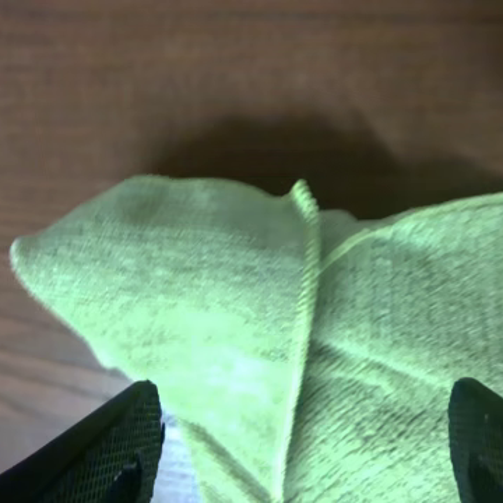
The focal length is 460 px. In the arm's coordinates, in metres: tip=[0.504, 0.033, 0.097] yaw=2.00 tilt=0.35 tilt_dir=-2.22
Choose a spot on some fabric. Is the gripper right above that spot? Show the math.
Fabric: pixel (305, 319)
Spot straight below the gripper: (333, 320)
Error right in the picture ≈ -0.006 m
Error up in the picture ≈ 0.007 m
Picture right, in the arm's axes = (cos(yaw), sin(yaw)) = (cos(2.00), sin(2.00)) = (-0.416, 0.909)
Picture up, in the arm's axes = (-sin(yaw), cos(yaw)) = (-0.909, -0.416)
Move = error right × picture right + error up × picture up = -0.006 × (-0.416, 0.909) + 0.007 × (-0.909, -0.416) = (-0.004, -0.008) m
Goal = tip + move = (0.504, 0.033) + (-0.004, -0.008) = (0.500, 0.025) m
Distance to move = √((-0.004)² + (-0.008)²) = 0.009 m
Lined up (within 0.02 m)? 0.009 < 0.02, so yes
